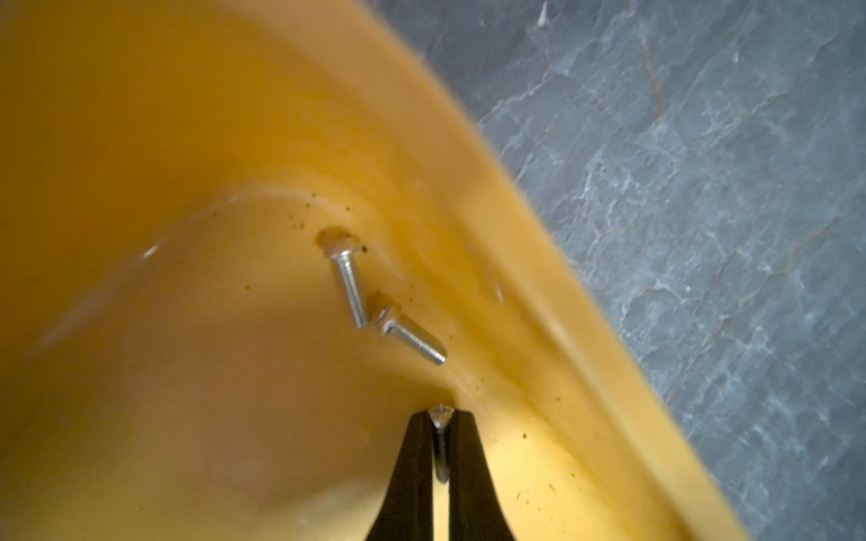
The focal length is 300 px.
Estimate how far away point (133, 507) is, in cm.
8.5
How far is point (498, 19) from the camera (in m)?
0.090
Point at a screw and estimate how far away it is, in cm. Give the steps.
Pixel: (392, 322)
Opposite edges: (380, 310), (439, 364)
Apparent size = sqrt((439 - 380)**2 + (364 - 310)**2) = 80 px
True size ~ 2.3 cm
Depth = focal length * true size / apparent size = 300 * 2.3 / 80 = 8.6 cm
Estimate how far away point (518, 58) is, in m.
0.092
